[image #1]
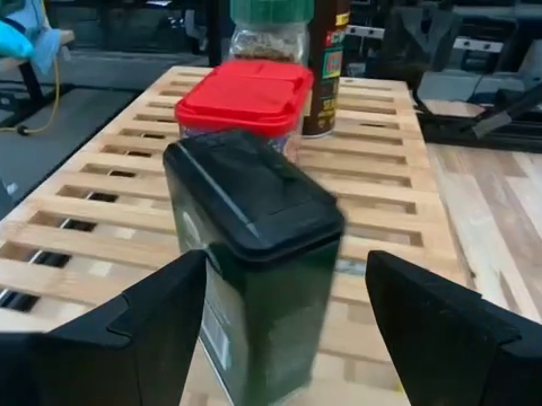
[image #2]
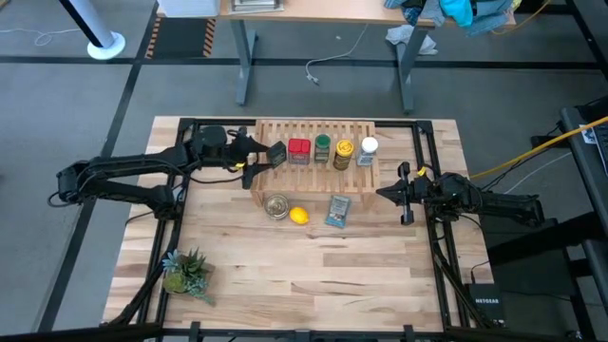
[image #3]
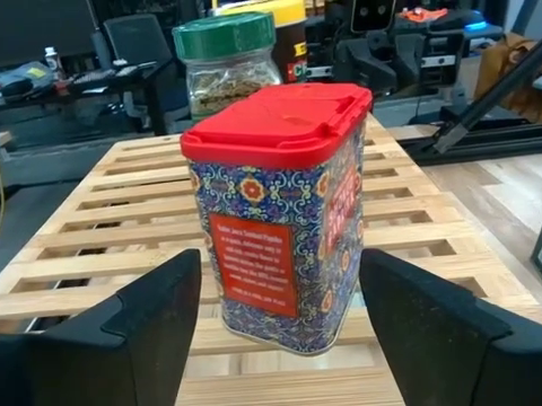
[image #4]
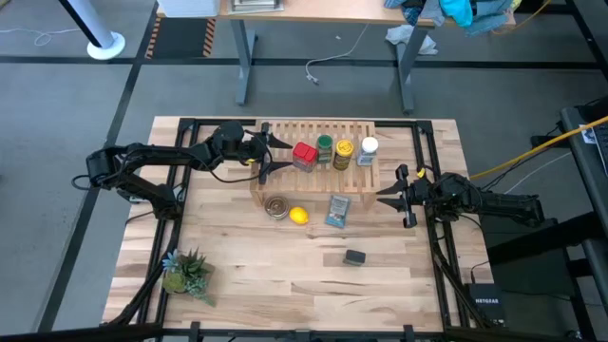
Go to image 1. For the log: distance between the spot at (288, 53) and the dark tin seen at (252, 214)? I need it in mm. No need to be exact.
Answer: 132 millimeters
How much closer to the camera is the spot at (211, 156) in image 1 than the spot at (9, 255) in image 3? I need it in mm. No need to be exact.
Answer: 1745 millimeters
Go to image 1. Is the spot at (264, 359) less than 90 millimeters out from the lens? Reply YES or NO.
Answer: NO
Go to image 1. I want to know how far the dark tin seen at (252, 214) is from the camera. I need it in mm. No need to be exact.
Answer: 100 millimeters
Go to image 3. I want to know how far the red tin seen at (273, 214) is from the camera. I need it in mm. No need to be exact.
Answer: 98 millimeters
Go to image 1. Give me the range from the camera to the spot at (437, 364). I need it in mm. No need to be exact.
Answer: 72 millimeters
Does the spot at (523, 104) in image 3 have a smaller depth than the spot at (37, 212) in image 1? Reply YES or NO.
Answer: NO
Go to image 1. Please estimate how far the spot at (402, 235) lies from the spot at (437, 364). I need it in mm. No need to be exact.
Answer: 151 millimeters
